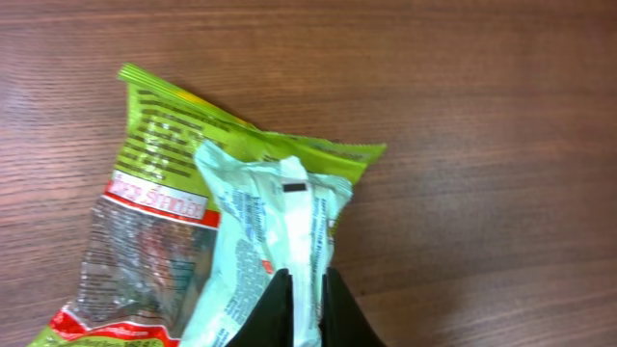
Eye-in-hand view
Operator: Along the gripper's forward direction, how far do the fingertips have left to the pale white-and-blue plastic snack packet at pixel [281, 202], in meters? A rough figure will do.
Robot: 0.03 m.
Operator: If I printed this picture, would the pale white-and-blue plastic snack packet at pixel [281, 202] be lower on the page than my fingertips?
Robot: No.
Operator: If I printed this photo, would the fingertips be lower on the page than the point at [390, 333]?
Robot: No.
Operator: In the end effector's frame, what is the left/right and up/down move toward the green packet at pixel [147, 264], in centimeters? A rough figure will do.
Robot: Go 8 cm left and 4 cm down.
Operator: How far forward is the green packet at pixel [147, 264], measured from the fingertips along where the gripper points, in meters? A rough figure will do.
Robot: Roughly 0.05 m ahead of the tips.
